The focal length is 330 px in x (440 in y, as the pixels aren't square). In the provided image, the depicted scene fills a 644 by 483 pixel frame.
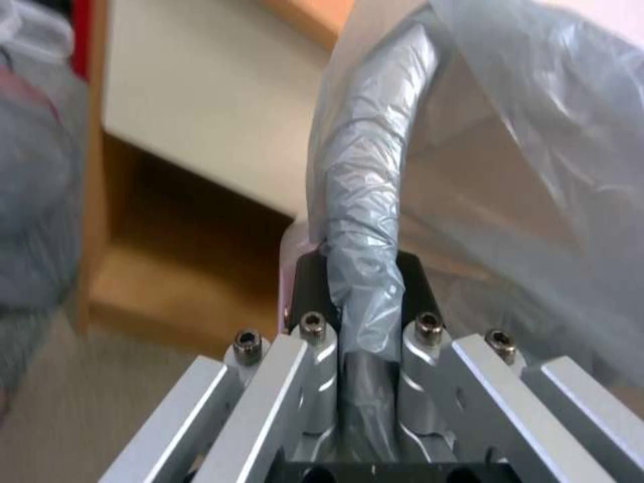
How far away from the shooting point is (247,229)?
650 mm

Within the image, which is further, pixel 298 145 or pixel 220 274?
pixel 220 274

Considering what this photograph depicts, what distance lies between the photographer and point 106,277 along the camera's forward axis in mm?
449

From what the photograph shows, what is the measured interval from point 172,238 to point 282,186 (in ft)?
0.923

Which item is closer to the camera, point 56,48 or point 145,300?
point 145,300

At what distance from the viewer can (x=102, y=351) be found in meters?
0.459

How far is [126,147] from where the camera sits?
1.405 ft

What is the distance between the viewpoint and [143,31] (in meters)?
0.263

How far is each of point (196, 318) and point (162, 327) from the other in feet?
0.150

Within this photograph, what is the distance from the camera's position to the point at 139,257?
0.492 m

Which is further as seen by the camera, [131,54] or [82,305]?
[82,305]

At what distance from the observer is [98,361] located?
451 millimetres

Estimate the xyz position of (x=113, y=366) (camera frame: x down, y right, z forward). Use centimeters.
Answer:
(13.1, -29.2, 45.7)

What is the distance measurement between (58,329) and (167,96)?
329 mm

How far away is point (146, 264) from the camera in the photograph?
0.493 m

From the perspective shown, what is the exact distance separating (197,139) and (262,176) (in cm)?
6.8

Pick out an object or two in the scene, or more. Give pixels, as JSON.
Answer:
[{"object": "bag", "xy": [365, 202]}]

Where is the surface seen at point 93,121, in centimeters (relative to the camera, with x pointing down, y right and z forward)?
(-8.2, -21.0, 30.2)
